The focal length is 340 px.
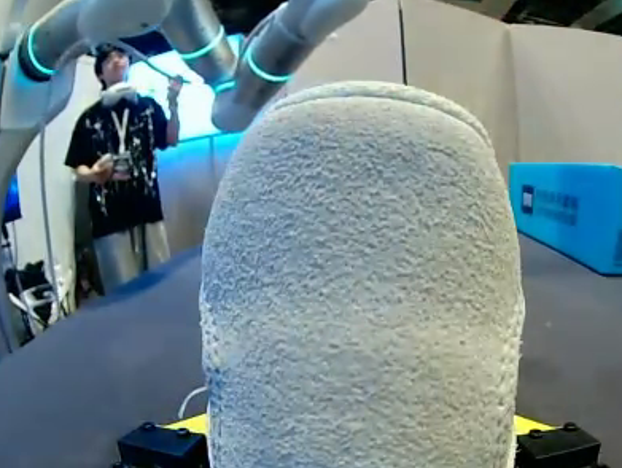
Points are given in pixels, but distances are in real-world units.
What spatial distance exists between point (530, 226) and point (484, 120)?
1336 mm

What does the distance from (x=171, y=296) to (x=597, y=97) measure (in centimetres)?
215.8

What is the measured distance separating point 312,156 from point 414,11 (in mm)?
1868

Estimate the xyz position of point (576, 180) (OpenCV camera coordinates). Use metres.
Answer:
(0.368, -0.093, 0.362)

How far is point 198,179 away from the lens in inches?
80.79

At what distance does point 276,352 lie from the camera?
5.8 cm

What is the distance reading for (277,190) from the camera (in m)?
0.066

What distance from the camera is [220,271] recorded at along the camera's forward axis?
6.7 cm

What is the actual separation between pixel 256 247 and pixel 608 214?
17.07 inches

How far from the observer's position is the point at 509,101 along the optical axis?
1.589 meters

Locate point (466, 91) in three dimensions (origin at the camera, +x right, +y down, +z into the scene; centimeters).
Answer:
(78.9, -79.6, 154.1)

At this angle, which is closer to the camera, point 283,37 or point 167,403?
point 167,403

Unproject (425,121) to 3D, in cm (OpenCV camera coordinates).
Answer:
(2.3, -2.4, 6.5)

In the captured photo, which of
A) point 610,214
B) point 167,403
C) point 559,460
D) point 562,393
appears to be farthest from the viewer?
point 610,214

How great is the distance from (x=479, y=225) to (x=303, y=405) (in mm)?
48

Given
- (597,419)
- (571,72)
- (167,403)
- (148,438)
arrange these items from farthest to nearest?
(571,72)
(167,403)
(597,419)
(148,438)

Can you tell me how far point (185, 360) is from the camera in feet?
0.692

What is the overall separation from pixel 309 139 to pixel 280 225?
0.019 m

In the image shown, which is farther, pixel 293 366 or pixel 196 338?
pixel 196 338

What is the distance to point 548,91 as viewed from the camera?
146.1 centimetres

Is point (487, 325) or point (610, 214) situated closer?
point (487, 325)

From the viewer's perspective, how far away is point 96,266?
2463 mm

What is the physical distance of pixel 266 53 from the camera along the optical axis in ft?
1.699
